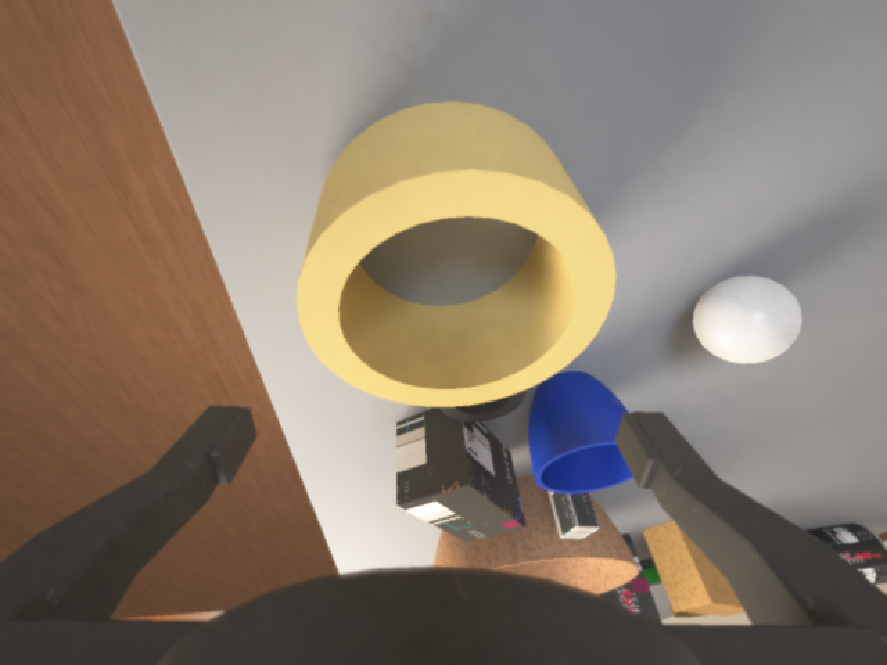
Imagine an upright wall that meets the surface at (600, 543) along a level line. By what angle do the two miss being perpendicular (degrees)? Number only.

83

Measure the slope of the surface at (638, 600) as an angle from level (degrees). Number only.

90

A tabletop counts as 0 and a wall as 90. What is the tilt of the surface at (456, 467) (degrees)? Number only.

90

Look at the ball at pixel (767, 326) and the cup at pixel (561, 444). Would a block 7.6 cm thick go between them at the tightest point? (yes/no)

No.

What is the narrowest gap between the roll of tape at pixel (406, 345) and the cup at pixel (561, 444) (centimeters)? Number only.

5.6

